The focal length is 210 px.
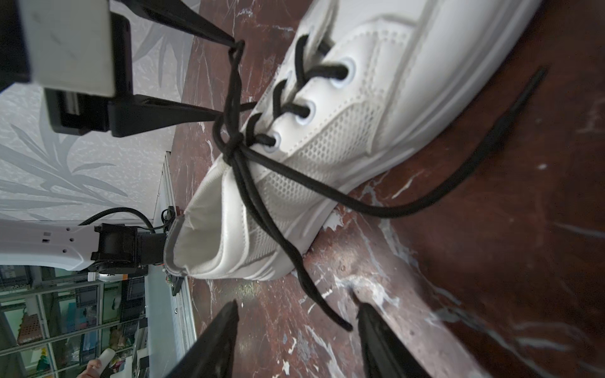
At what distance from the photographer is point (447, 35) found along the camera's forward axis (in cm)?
6.3

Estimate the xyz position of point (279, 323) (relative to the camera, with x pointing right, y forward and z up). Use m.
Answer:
(-0.013, 0.185, -0.108)

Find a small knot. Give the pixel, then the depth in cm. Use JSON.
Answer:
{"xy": [232, 144], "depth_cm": 9.6}

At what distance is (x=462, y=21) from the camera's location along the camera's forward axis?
0.06 meters

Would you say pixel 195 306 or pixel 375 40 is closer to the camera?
pixel 375 40

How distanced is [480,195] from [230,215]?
10.8 cm

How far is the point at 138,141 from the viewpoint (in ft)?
2.06

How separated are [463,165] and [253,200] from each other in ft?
0.30

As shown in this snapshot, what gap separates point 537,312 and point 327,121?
9.7cm

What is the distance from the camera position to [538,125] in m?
0.08

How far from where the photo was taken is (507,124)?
0.08 meters

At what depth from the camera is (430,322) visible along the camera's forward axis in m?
0.10

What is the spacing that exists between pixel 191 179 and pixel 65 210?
53.7 centimetres

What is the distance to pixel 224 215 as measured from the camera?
102 mm

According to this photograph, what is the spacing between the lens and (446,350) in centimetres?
9.3

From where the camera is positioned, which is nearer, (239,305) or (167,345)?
(239,305)

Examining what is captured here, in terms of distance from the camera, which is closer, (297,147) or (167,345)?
(297,147)

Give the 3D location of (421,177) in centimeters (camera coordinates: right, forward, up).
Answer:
(6.2, 10.5, 0.6)
